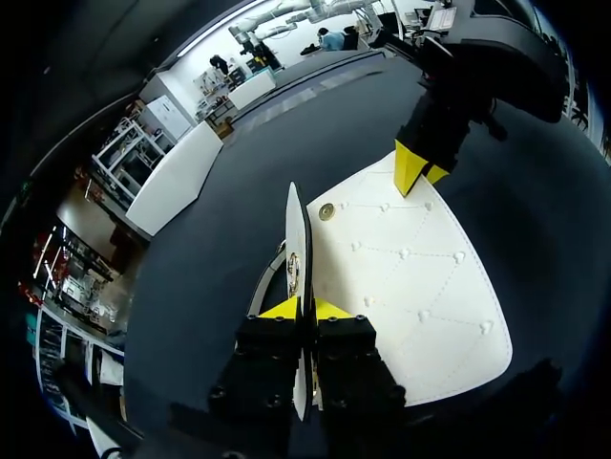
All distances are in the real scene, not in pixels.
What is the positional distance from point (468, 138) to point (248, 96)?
1.46 m

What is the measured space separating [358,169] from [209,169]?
0.57 meters

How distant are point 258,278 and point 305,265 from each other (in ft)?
0.49

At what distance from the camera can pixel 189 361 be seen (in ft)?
0.73

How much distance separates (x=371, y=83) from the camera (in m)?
0.48

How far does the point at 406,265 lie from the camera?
12.5 cm

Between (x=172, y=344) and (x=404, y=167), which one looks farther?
(x=172, y=344)

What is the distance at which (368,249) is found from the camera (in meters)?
0.15

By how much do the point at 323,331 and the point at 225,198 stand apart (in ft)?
1.39

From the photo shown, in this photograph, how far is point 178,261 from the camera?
398mm

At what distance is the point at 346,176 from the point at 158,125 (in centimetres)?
445.6

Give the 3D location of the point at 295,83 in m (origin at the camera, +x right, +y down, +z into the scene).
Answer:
(-0.057, -0.850, 0.973)

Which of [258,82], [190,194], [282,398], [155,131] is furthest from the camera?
[155,131]

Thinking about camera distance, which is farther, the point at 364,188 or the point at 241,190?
the point at 241,190

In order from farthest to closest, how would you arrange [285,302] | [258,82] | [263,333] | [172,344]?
[258,82] → [172,344] → [285,302] → [263,333]

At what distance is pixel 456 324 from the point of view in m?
0.09

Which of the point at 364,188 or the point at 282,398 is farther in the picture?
the point at 364,188

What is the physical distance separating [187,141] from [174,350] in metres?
0.63

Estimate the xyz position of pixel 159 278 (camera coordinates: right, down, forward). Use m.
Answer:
(-0.369, 0.129, 0.406)

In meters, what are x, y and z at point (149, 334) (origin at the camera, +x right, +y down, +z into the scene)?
(-0.354, 0.241, 0.308)

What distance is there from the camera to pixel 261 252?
0.28m

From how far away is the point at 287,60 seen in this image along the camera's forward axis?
3.68m

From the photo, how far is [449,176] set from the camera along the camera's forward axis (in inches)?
8.00
